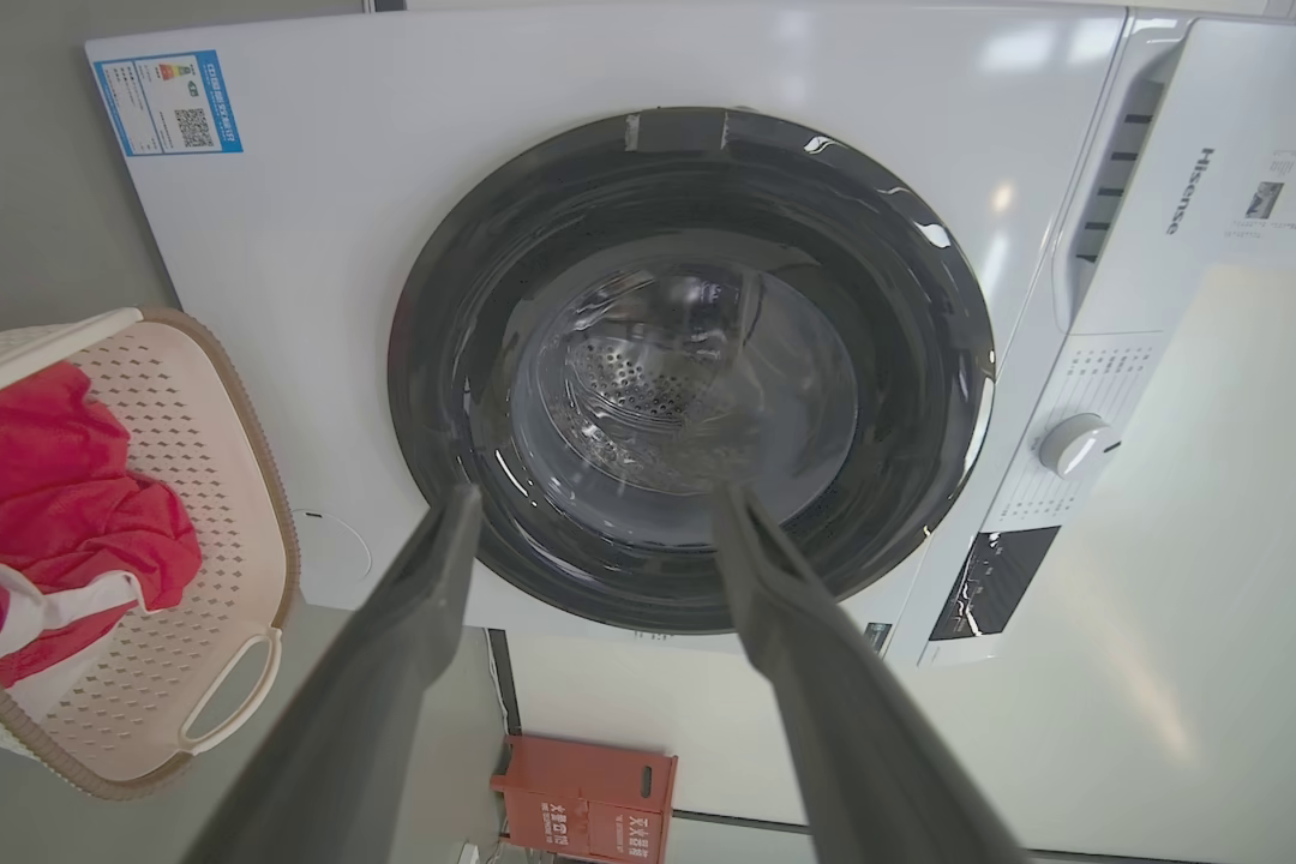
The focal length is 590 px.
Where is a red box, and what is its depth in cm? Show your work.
Location: (586, 798)
Edges: (492, 788), (671, 812)
Span in pixels = sqrt((671 - 492)**2 + (812 - 788)**2) = 181 px
True span ~ 55.5 cm
Distance from the camera = focal length * true span / span in pixels = 590 * 55.5 / 181 = 180.9 cm
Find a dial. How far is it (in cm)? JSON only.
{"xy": [1073, 443], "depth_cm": 52.1}
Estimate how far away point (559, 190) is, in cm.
42.8
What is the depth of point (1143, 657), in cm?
111.9
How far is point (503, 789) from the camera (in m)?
1.823
